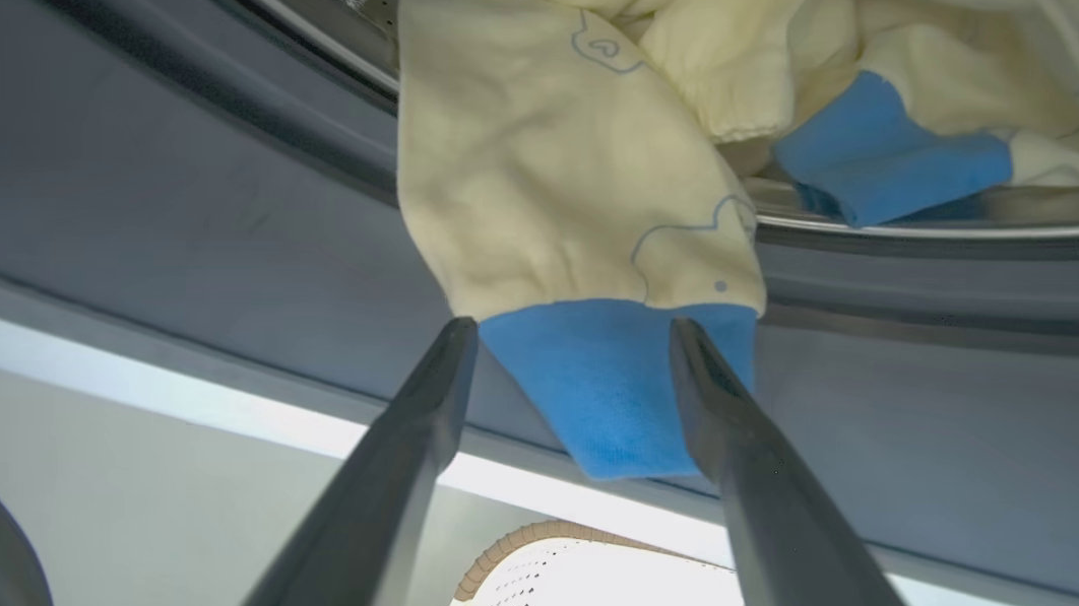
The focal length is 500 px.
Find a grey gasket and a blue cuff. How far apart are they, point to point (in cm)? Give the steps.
Grey gasket: at (181, 160), depth ≈ 10.9 cm
Blue cuff: at (617, 392), depth ≈ 12.8 cm
Offset in the image plane ≈ 11.4 cm
Depth offset = 12.8 − 10.9 = 1.9 cm
Straight-line distance = √(offset in the image plane² + depth offset²) = √(11.4² + 1.9²) = 11.6 cm
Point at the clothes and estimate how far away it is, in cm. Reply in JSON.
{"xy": [577, 160], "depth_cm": 15.6}
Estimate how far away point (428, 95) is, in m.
0.152
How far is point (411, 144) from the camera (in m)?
0.146
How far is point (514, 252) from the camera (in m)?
0.138
